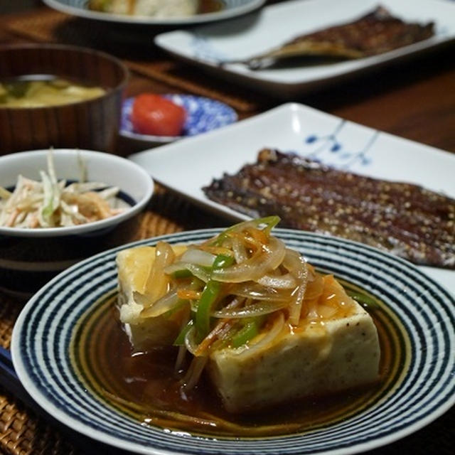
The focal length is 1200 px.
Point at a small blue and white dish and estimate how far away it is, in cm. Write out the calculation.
Position in the image: (194, 121)
Opposite edges: (120, 127), (234, 110)
Size in pixels = √((234 - 120)² + (127 - 110)²) = 115 px
Actual size ≈ 8.6 cm
Depth = focal length × actual size / size in pixels = 1200 × 8.6 / 115 = 89.7 cm
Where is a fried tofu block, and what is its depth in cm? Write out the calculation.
Position in the image: (299, 363)
Opposite edges: (215, 386), (377, 342)
Size in pixels = √((377 - 215)² + (386 - 342)²) = 168 px
Actual size ≈ 7.6 cm
Depth = focal length × actual size / size in pixels = 1200 × 7.6 / 168 = 54.3 cm
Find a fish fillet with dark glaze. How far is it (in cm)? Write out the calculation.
Position in the image: (350, 38)
Opposite edges: (245, 61), (433, 24)
Size in pixels = √((433 - 245)² + (61 - 24)²) = 192 px
Actual size ≈ 16.0 cm
Depth = focal length × actual size / size in pixels = 1200 × 16.0 / 192 = 100.0 cm
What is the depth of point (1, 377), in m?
0.58
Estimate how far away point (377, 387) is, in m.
0.55
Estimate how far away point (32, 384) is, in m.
0.52
